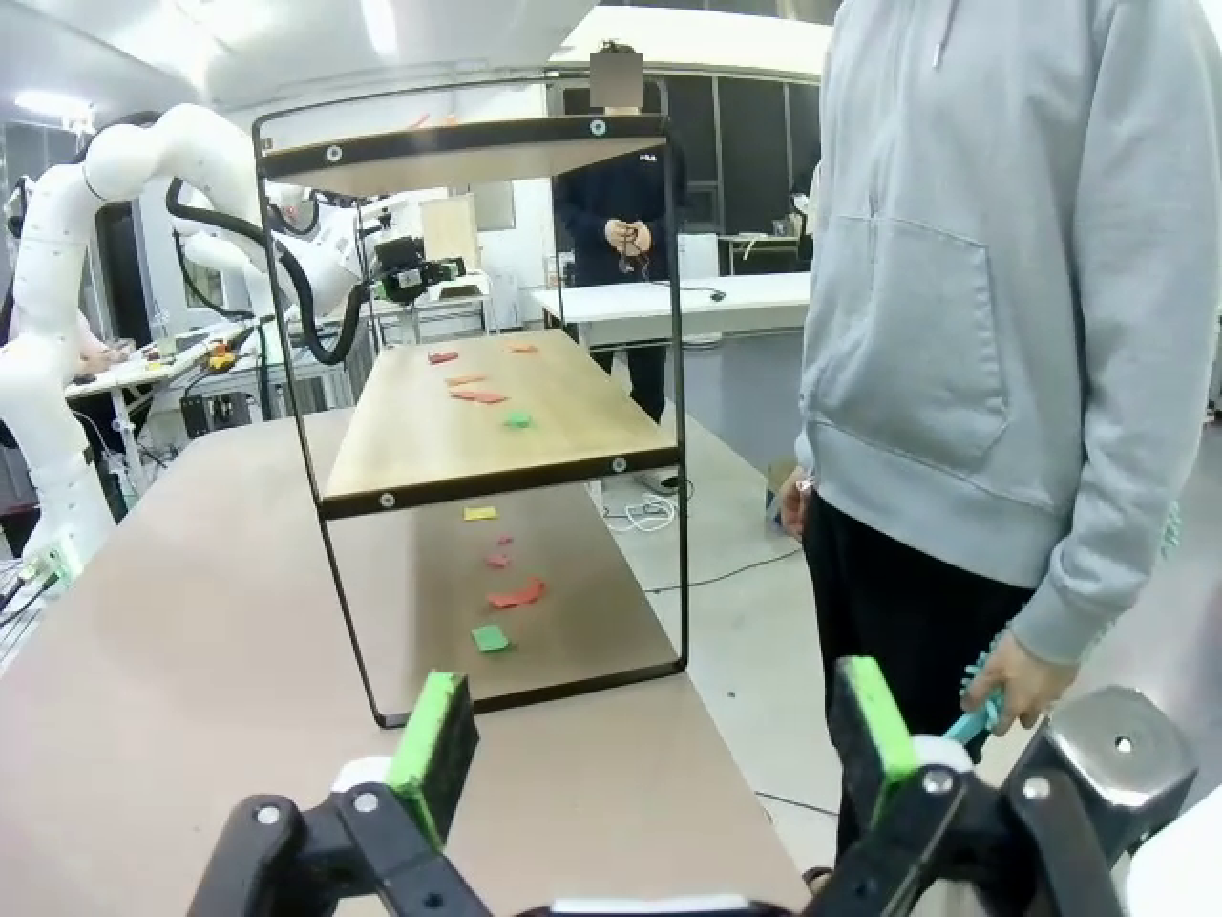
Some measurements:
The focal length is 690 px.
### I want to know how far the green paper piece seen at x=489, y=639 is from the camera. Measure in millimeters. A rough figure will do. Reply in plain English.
The green paper piece seen at x=489, y=639 is at a depth of 488 mm.

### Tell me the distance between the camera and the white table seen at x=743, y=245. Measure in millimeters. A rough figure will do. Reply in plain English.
The distance between the camera and the white table seen at x=743, y=245 comes out to 5528 mm.

